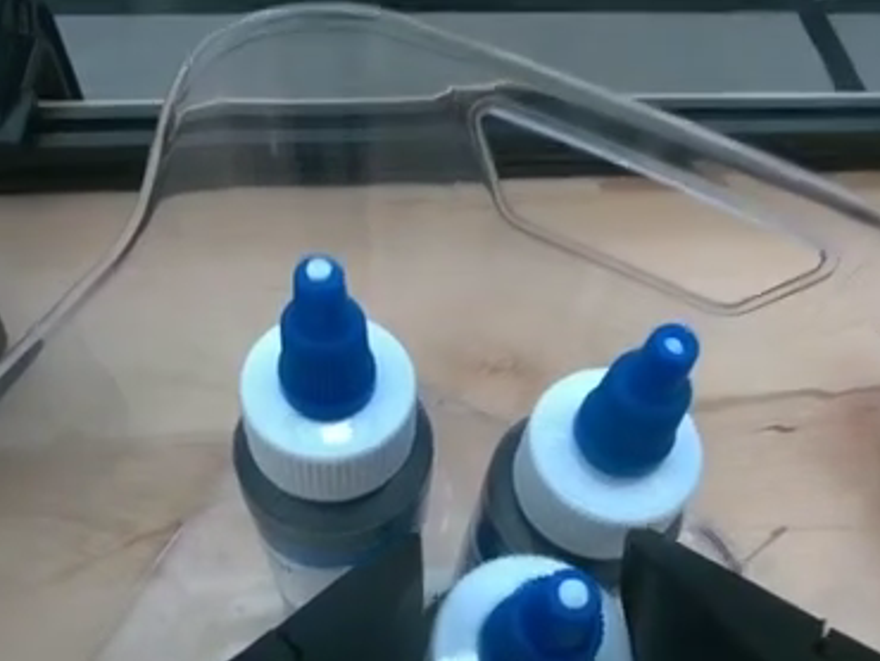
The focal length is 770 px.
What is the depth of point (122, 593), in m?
0.199
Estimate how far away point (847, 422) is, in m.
0.245
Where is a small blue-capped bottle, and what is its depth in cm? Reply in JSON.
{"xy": [331, 431], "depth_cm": 11.3}
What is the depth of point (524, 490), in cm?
12.0
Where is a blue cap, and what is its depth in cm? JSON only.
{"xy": [327, 369], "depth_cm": 10.6}
